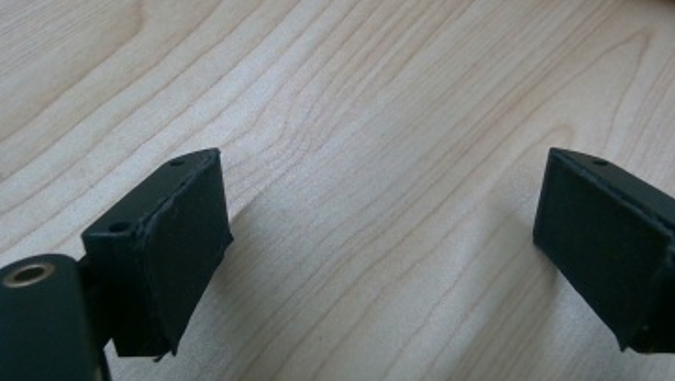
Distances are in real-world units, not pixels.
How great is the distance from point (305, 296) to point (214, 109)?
0.230 ft

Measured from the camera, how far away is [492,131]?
0.443 ft

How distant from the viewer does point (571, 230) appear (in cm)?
9.1

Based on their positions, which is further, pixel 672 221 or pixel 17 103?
pixel 17 103

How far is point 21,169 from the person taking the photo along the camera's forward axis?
0.434 ft

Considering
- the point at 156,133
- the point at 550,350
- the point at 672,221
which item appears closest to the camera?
the point at 672,221

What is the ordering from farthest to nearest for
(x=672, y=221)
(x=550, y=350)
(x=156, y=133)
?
(x=156, y=133), (x=550, y=350), (x=672, y=221)

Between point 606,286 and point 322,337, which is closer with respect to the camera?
point 606,286

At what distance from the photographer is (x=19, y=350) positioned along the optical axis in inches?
2.16

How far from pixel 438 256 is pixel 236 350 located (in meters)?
0.063

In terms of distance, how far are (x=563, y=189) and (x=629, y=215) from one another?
2.1cm

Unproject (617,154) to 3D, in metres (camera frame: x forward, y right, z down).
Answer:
(0.131, 0.094, -0.012)

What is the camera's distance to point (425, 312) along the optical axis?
11.4cm

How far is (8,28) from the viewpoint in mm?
152

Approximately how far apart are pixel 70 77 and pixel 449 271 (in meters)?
0.143

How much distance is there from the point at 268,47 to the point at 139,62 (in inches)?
1.79

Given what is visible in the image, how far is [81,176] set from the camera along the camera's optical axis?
0.429ft

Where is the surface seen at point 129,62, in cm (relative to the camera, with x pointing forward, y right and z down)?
(14.6, -7.3, -4.5)

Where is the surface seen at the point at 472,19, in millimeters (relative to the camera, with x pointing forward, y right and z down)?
(152, 52, -66)

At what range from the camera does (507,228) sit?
4.82 inches

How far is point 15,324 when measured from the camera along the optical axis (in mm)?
59

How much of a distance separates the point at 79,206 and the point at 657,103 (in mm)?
196

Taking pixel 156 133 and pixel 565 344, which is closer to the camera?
pixel 565 344
